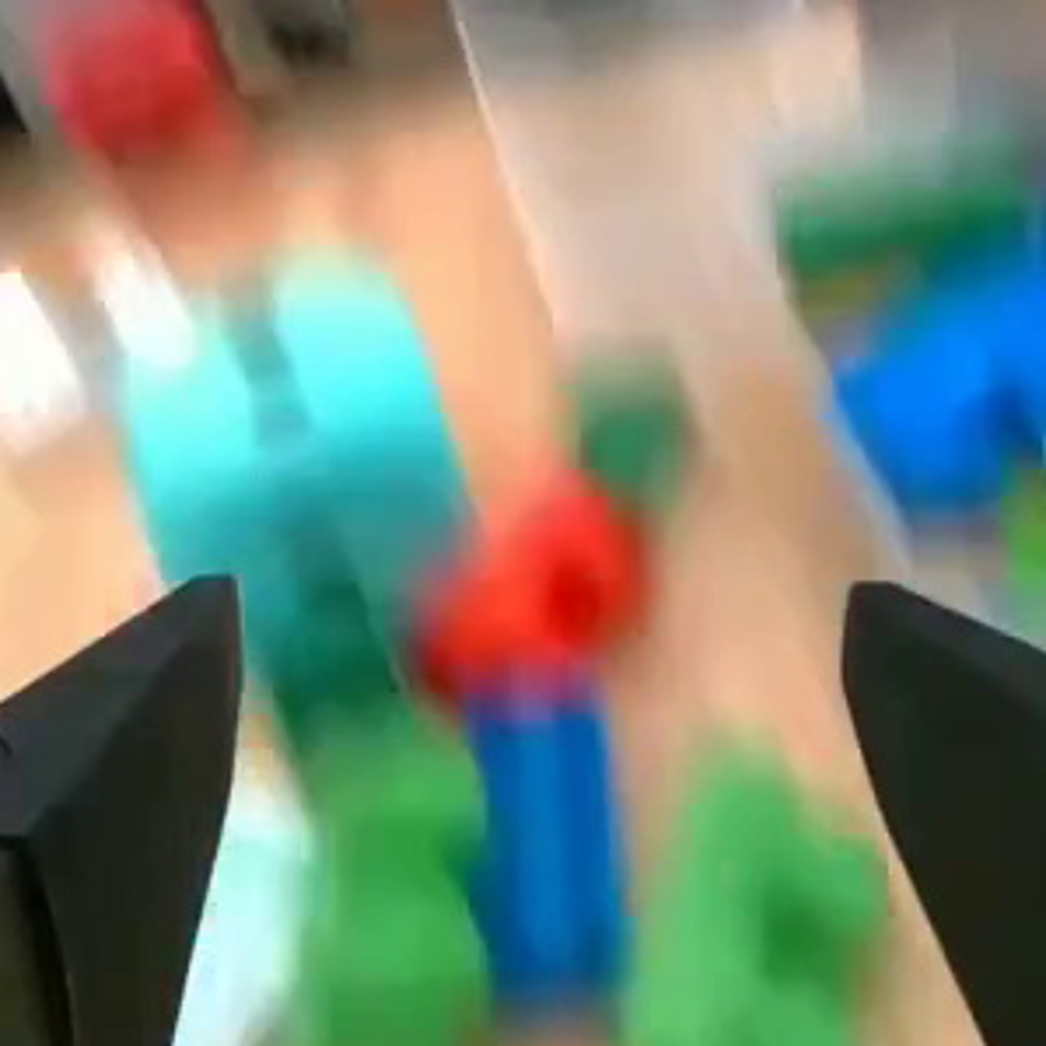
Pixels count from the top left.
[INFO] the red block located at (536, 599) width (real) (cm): 3.7
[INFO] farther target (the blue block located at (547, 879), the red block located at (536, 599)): red block
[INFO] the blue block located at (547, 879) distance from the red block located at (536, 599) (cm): 7.1
